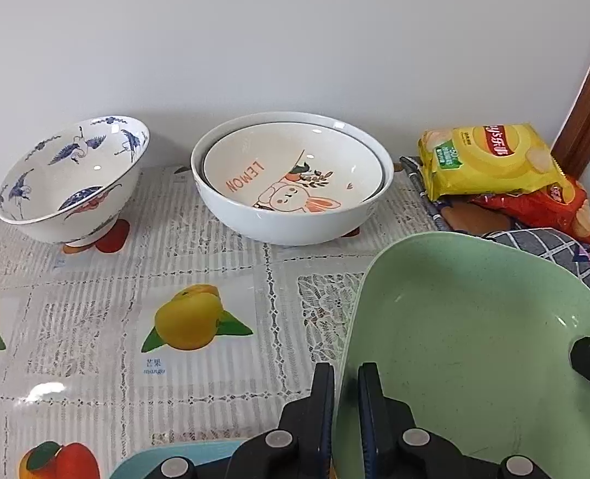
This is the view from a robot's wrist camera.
Tell me which of pixel x=239, y=399 and pixel x=153, y=224 is more distant from the lens.
pixel x=153, y=224
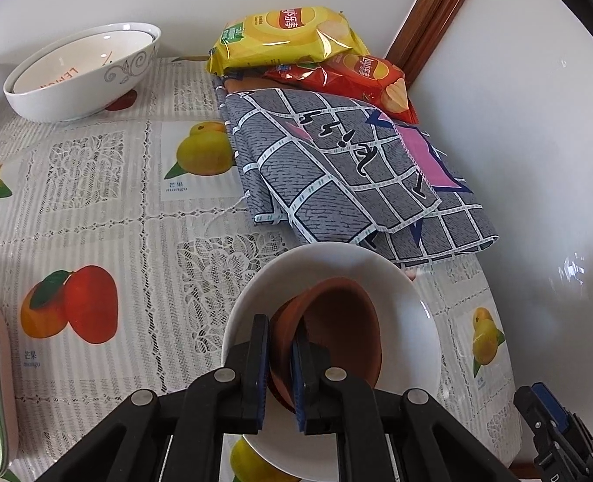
Tell me which of pixel x=244, y=446 and pixel x=504, y=257 is more distant from the lens.
pixel x=504, y=257
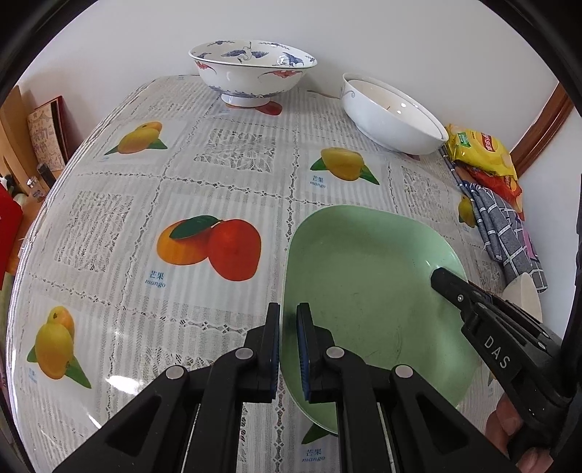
Tell me which of pixel x=135, y=283 and pixel x=133, y=140 is more distant from the lens.
pixel x=133, y=140
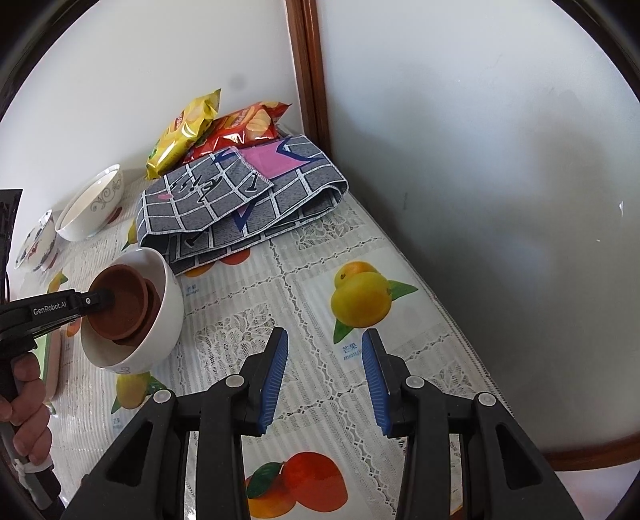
Tell me which of pixel x=239, y=143 and pixel x=411, y=401 is more distant from the lens.
pixel x=239, y=143
